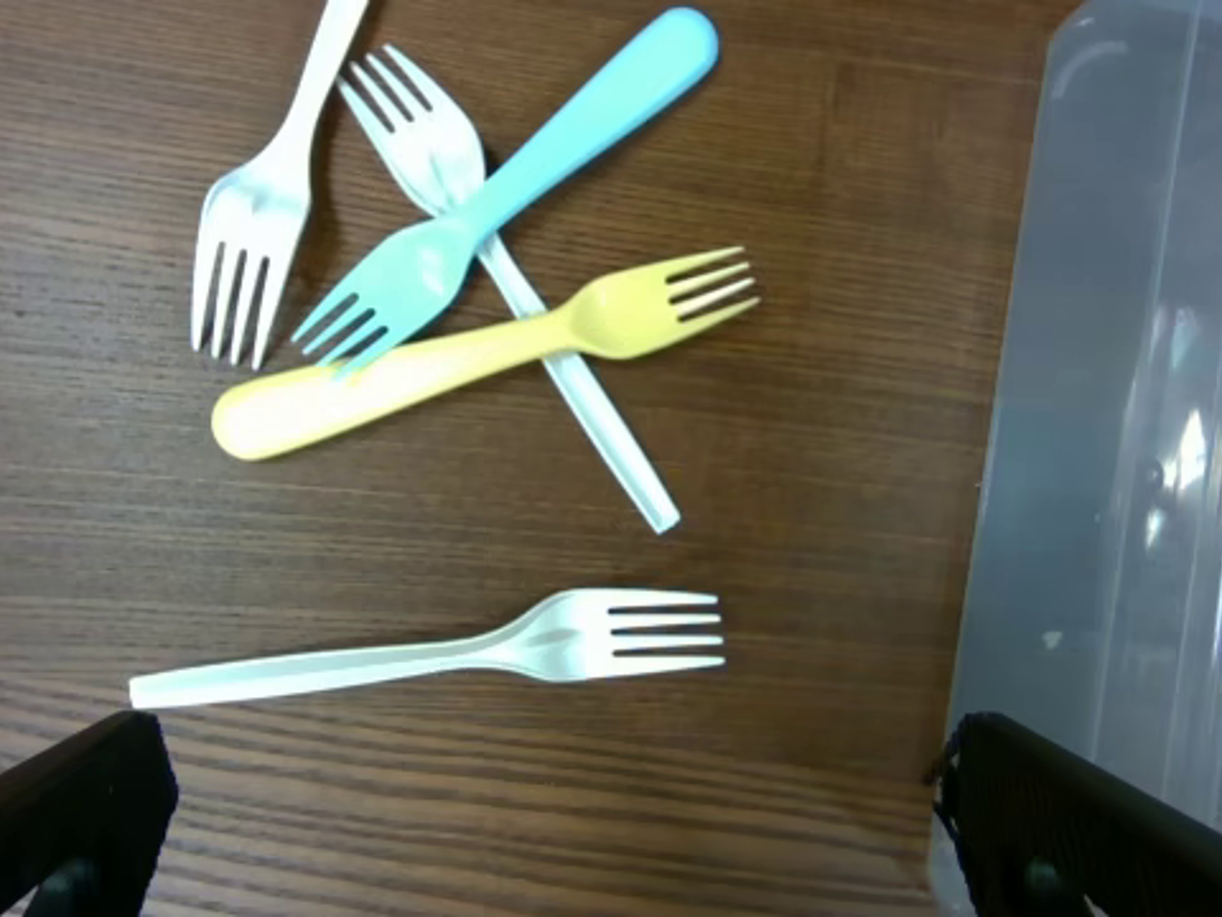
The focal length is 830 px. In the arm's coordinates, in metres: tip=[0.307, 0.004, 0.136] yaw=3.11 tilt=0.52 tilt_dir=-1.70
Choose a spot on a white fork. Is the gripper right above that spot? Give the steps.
White fork: at (561, 645)
Going straight down, the gripper lands at: (532, 607)
Gap right in the image: about 0.008 m
Gap up in the image: about -0.012 m
Image right, in the arm's axes = (cos(yaw), sin(yaw)) = (cos(3.11), sin(3.11)) = (-1.000, 0.032)
Image up, in the arm's axes = (-sin(yaw), cos(yaw)) = (-0.032, -1.000)
Move = gap right * image right + gap up * image up = 0.008 * (-1.000, 0.032) + (-0.012) * (-0.032, -1.000) = (-0.008, 0.012) m
New position = tip + move = (0.307, 0.004) + (-0.008, 0.012) = (0.299, 0.016) m
Distance to move = sqrt((-0.008)^2 + 0.012^2) = 0.014 m
Lined up (within 0.02 m)? 0.014 < 0.02, so yes
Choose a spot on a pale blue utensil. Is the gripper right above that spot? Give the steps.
Pale blue utensil: at (388, 301)
Going straight down, the gripper lands at: (532, 607)
Gap right in the image: about -0.042 m
Gap up in the image: about 0.086 m
Image right, in the arm's axes = (cos(yaw), sin(yaw)) = (cos(3.11), sin(3.11)) = (-1.000, 0.032)
Image up, in the arm's axes = (-sin(yaw), cos(yaw)) = (-0.032, -1.000)
Move = gap right * image right + gap up * image up = -0.042 * (-1.000, 0.032) + 0.086 * (-0.032, -1.000) = (0.039, -0.087) m
New position = tip + move = (0.307, 0.004) + (0.039, -0.087) = (0.346, -0.083) m
Distance to move = sqrt(0.039^2 + (-0.087)^2) = 0.095 m
Lined up (within 0.02 m)? 0.095 >= 0.02, so no
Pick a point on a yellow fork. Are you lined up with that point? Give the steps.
Yellow fork: at (291, 408)
Going straight down, the gripper lands at: (532, 607)
Gap right in the image: about -0.069 m
Gap up in the image: about 0.056 m
Image right, in the arm's axes = (cos(yaw), sin(yaw)) = (cos(3.11), sin(3.11)) = (-1.000, 0.032)
Image up, in the arm's axes = (-sin(yaw), cos(yaw)) = (-0.032, -1.000)
Move = gap right * image right + gap up * image up = -0.069 * (-1.000, 0.032) + 0.056 * (-0.032, -1.000) = (0.067, -0.058) m
New position = tip + move = (0.307, 0.004) + (0.067, -0.058) = (0.374, -0.054) m
Distance to move = sqrt(0.067^2 + (-0.058)^2) = 0.089 m
Lined up (within 0.02 m)? 0.089 >= 0.02, so no
